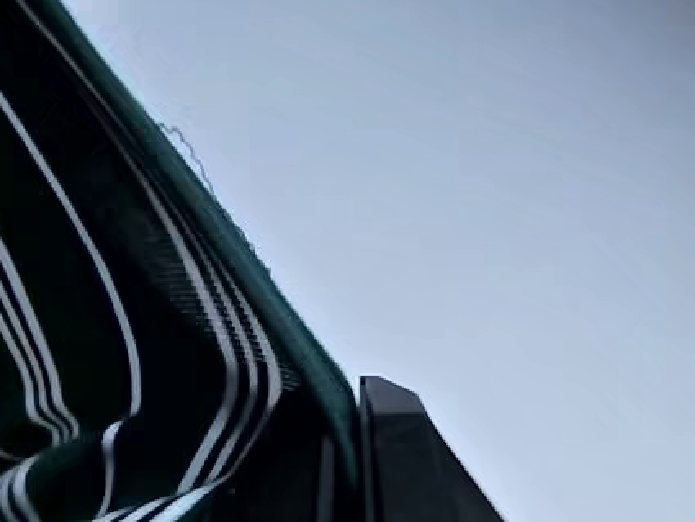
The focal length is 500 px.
Q1. Check: the surface at <372, 383> nearer than 4cm to camera?
A1. no

Q2. Quick one: depth of the surface at <442, 508>?
A2. 5.9cm or so.

Q3. How far is the surface at <412, 406> from me, looking through this camera?
A3. Maybe 7.4cm.

Q4. Distance of the surface at <226, 495> from the lens?
A4. Looks like 6.5cm.

